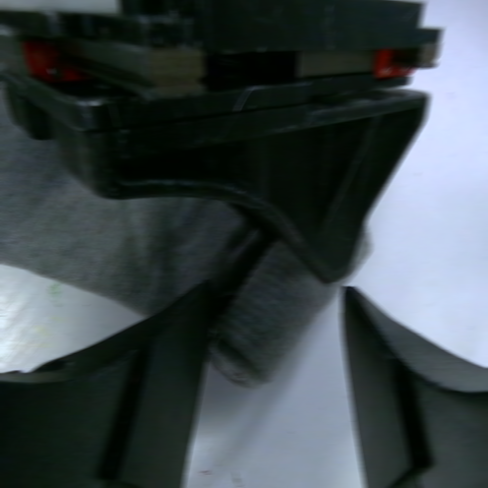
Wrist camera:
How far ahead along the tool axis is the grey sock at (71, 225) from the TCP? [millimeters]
20

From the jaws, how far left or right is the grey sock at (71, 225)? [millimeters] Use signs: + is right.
-79

